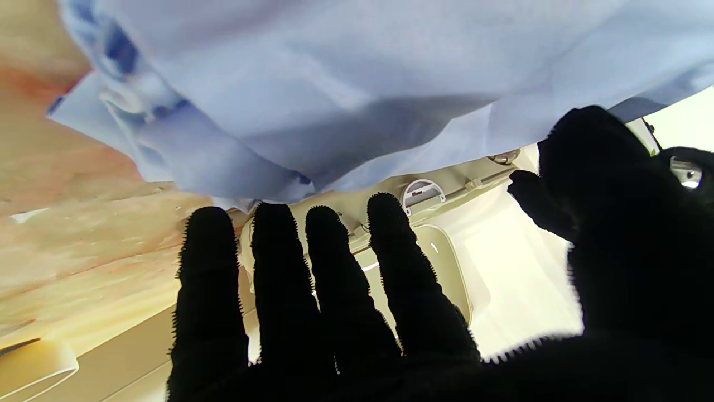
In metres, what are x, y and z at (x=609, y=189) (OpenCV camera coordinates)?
(0.051, -0.002, 0.061)

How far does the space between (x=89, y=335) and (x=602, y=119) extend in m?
0.55

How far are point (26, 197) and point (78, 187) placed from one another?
0.02m

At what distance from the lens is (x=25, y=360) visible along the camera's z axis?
357mm

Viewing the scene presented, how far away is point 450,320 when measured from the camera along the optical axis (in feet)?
0.32

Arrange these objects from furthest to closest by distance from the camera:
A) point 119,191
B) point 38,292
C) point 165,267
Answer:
point 165,267 → point 38,292 → point 119,191

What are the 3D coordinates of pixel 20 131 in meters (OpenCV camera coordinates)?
(-0.115, -0.023, 0.101)

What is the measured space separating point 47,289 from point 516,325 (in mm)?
668

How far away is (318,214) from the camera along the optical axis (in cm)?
11.5

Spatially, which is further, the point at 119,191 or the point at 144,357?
the point at 144,357

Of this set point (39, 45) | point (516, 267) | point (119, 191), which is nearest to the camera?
point (39, 45)

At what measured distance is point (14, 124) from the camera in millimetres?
98

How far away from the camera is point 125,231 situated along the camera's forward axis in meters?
0.21

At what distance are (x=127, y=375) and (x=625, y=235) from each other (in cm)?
50.3

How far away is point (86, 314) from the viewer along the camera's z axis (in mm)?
382

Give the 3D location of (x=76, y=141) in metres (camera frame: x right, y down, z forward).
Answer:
(-0.109, -0.023, 0.116)

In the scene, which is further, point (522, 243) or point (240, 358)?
point (522, 243)

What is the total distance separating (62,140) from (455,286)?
570 millimetres

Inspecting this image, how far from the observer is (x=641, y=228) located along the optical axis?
0.05 meters

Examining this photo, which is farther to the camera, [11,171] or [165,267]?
[165,267]

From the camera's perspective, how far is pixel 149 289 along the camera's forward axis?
15.83 inches

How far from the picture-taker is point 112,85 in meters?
0.09
